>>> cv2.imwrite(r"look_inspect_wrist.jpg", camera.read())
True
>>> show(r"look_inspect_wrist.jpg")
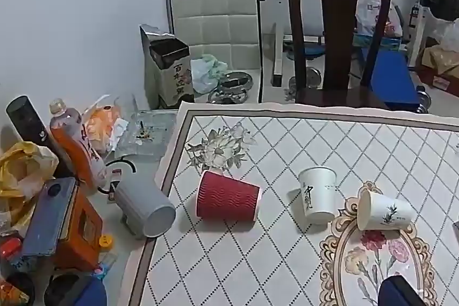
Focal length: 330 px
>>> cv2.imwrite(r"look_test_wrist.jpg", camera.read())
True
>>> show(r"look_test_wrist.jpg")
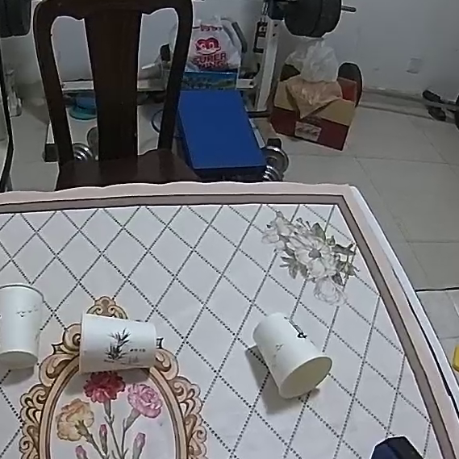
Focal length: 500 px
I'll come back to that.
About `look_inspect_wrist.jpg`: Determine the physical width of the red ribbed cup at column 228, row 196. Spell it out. Ten centimetres.
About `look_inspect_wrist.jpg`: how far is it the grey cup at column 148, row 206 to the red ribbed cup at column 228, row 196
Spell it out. Fourteen centimetres.
